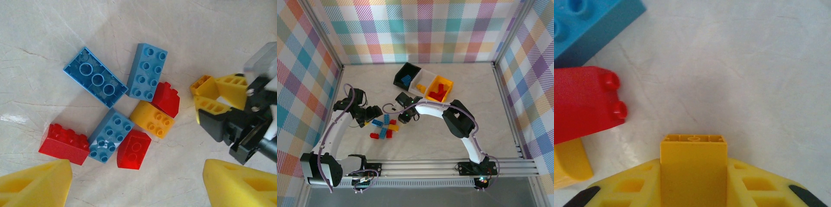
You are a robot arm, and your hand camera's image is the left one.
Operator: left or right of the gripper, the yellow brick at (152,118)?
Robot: Right.
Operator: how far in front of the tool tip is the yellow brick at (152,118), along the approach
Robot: Roughly 4.8 in.
